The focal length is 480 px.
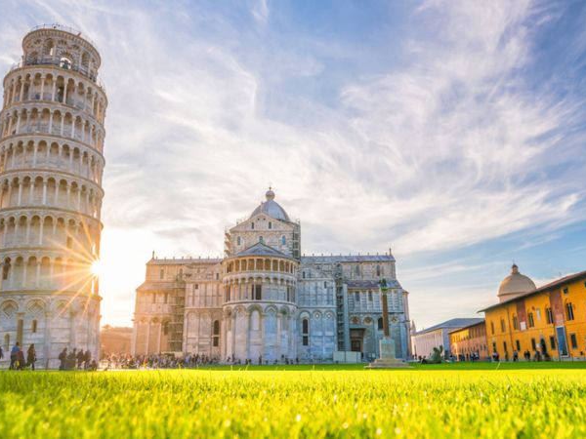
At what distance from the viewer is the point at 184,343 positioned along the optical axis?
193 feet

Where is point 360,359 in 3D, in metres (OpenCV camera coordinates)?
(8.20, 17.06, 58.51)

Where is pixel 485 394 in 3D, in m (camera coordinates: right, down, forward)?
(2.27, 2.07, 5.75)

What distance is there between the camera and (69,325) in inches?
1331

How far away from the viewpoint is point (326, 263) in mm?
72589

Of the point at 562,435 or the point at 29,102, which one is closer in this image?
the point at 562,435

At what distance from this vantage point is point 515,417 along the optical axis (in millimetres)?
3551

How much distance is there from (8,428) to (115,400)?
1842 mm

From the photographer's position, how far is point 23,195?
34972mm

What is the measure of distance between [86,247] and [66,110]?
11.1 meters

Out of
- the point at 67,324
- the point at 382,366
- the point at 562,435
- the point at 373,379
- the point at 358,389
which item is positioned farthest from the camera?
the point at 67,324

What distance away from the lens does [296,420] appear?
3370mm

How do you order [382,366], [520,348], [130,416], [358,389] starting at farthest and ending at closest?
[520,348], [382,366], [358,389], [130,416]

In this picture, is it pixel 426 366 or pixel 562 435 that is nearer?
pixel 562 435

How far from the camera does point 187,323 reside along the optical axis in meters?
59.9

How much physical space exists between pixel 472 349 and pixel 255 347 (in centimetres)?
3568

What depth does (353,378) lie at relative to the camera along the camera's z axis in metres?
10.4

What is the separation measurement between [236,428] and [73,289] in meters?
35.7

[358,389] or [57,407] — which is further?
[358,389]

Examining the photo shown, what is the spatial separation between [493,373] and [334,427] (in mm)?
11478

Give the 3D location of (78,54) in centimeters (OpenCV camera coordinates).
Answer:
(-1846, -1423, 4020)

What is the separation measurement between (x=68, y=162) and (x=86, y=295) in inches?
413

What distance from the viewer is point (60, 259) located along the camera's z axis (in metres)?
34.8
